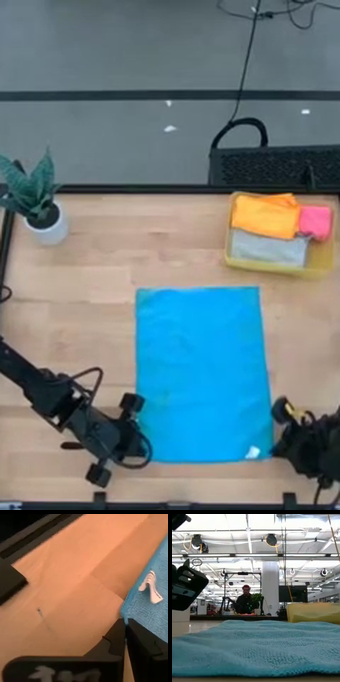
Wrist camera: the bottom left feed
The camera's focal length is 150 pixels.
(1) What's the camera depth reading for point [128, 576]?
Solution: Around 12.7 centimeters.
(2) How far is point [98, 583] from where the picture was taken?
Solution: Around 12.1 centimeters.
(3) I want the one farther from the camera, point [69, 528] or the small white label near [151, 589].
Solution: Point [69, 528].
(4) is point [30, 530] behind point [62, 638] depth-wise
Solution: Yes.
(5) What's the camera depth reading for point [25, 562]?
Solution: Around 12.1 centimeters.
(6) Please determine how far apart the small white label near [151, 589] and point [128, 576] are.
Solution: Around 2.3 centimeters.
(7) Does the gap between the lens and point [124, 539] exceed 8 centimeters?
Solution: Yes.
